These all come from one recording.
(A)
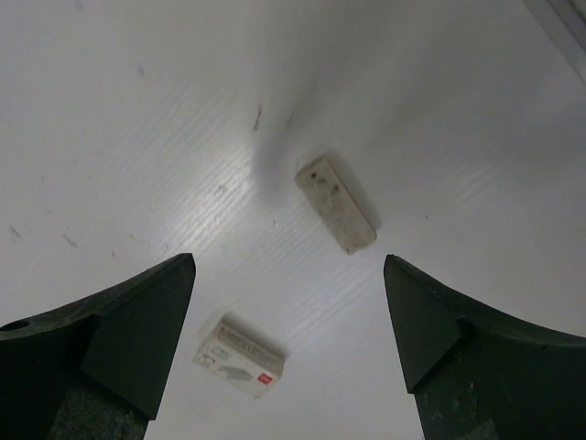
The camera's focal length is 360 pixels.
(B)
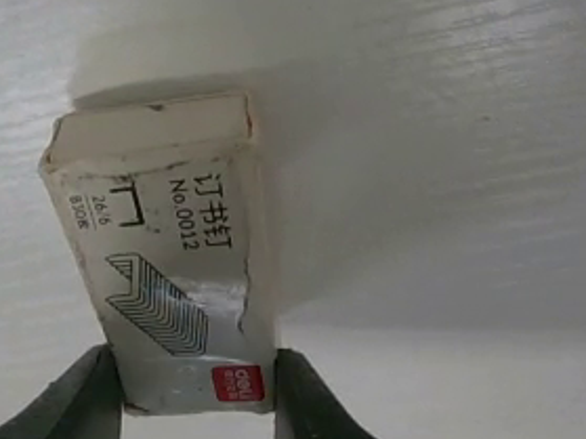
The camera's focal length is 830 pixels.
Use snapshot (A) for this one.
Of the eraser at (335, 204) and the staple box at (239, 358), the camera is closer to the eraser.
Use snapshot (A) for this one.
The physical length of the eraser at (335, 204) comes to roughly 5.7 cm.
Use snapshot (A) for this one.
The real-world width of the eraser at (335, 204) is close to 2.0 cm.
